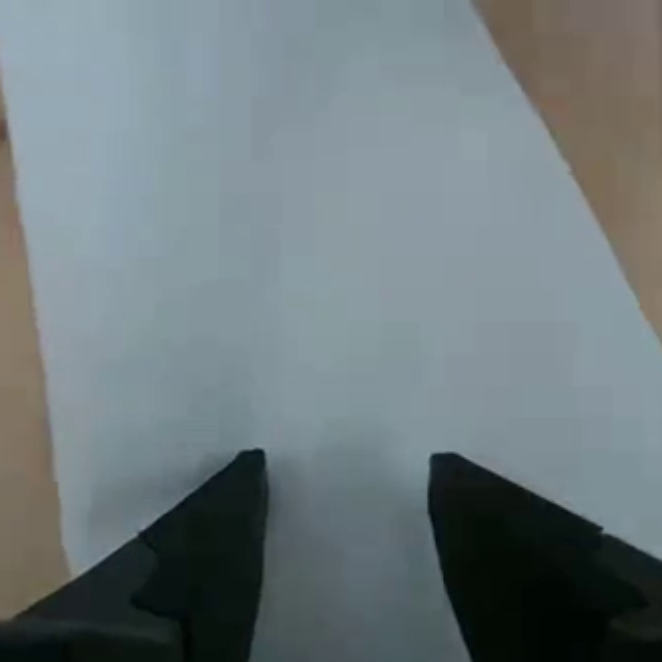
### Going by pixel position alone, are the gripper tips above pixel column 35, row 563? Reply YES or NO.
YES

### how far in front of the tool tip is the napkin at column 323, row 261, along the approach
around 1.2 in

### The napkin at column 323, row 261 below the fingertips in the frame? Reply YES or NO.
NO

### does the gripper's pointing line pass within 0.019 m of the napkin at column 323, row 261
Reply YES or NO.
NO

